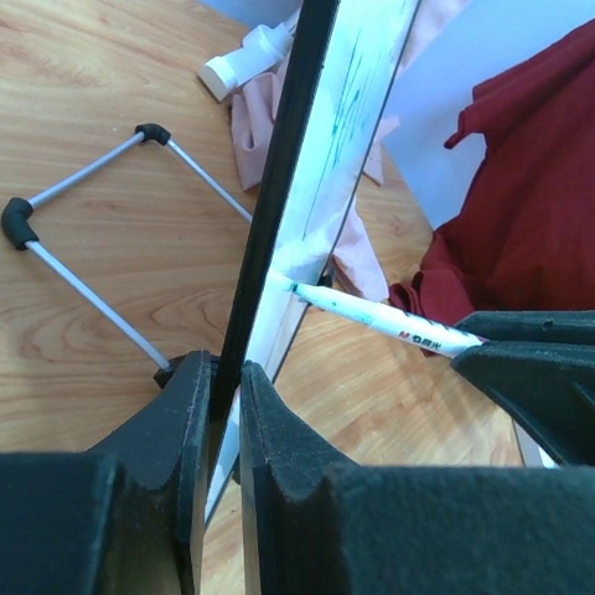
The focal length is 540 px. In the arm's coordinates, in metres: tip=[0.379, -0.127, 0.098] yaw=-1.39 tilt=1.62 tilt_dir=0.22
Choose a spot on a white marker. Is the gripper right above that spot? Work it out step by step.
White marker: at (443, 340)
Going straight down, the gripper lands at: (225, 369)
Gap right in the image ≈ 0.072 m
Gap up in the image ≈ 0.031 m
Image right, in the arm's axes = (cos(yaw), sin(yaw)) = (cos(-1.39), sin(-1.39)) = (0.180, -0.984)
Image up, in the arm's axes = (-sin(yaw), cos(yaw)) = (0.984, 0.180)
Move = gap right × image right + gap up × image up = 0.072 × (0.180, -0.984) + 0.031 × (0.984, 0.180) = (0.043, -0.065) m
Goal = tip + move = (0.379, -0.127) + (0.043, -0.065) = (0.422, -0.192) m
Length of the move = √(0.043² + (-0.065)²) = 0.078 m
Lined up (within 0.02 m)? 0.078 ≥ 0.02, so no
